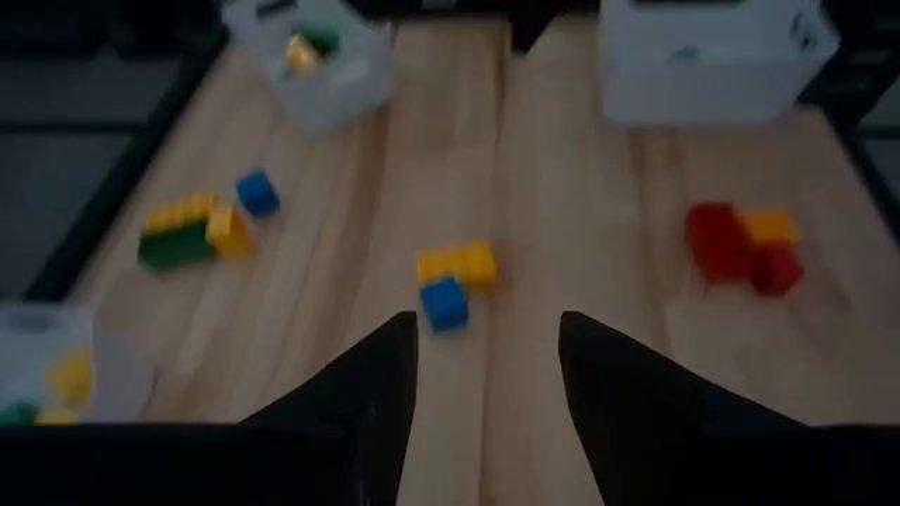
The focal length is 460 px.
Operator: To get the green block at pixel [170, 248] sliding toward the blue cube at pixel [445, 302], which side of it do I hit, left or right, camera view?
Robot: Left.
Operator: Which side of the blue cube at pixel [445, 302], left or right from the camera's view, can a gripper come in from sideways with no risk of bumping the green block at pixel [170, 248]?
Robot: Right.
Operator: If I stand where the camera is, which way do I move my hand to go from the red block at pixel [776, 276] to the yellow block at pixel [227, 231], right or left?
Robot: Left.
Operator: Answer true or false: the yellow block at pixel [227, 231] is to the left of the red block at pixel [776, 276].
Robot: True.
